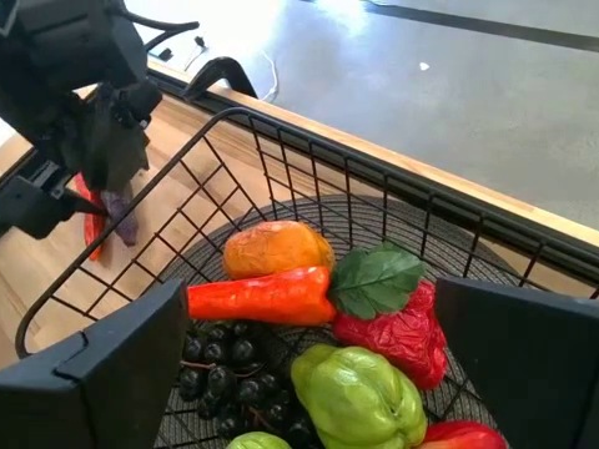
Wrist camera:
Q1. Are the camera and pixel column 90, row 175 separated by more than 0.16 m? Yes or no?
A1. Yes.

